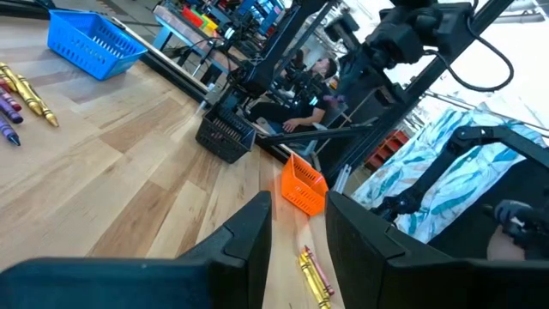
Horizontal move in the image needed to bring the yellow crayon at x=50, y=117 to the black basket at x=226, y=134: right.
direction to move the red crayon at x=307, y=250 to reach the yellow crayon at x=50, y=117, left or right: left
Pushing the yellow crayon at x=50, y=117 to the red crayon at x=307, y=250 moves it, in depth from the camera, farther
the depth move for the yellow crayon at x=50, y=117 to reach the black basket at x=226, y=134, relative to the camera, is farther
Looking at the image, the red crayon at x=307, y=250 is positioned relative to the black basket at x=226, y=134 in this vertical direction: down.
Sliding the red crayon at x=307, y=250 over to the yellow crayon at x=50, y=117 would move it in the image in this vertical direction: up.
